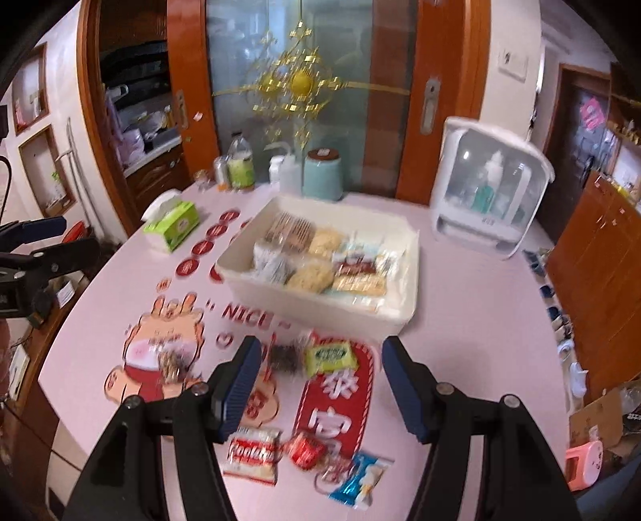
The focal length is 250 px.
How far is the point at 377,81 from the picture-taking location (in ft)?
1.580

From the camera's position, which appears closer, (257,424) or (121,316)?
(257,424)

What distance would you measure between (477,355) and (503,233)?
29.9 centimetres

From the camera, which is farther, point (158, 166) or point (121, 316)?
point (158, 166)

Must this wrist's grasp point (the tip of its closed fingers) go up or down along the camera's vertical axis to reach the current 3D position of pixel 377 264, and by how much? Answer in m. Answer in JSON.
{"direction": "up", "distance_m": 0.058}

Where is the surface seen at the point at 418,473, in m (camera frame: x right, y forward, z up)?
(0.132, 0.230, -0.267)

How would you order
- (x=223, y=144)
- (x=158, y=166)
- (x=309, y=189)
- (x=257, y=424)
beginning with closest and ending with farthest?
(x=257, y=424) → (x=309, y=189) → (x=223, y=144) → (x=158, y=166)

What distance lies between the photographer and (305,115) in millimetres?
592

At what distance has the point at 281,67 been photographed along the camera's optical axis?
1.613ft

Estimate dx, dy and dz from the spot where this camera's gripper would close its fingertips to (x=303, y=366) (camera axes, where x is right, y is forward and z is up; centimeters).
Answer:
(-2.7, 21.7, -9.8)

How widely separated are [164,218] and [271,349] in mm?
431

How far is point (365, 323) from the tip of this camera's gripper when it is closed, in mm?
221

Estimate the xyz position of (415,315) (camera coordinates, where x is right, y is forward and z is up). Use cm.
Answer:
(16.9, 41.1, -7.1)

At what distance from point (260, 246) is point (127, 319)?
0.327 metres

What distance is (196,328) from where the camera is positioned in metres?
0.385

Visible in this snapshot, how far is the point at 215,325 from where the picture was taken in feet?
1.287

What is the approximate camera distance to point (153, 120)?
115.2cm

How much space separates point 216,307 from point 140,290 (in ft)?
0.709

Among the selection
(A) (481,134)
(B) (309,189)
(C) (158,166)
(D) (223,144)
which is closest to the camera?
(A) (481,134)

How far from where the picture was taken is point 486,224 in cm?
45.3

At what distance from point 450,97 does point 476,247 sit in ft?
1.297

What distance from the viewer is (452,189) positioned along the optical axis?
1.502ft

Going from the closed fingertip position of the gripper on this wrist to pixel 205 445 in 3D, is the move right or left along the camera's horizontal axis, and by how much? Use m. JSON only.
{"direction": "left", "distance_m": 0.034}

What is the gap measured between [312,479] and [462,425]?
0.932 ft

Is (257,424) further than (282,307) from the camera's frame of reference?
No

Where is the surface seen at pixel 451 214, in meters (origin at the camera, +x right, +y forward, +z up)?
(0.292, 0.480, 0.137)

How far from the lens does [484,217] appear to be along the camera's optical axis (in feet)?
1.474
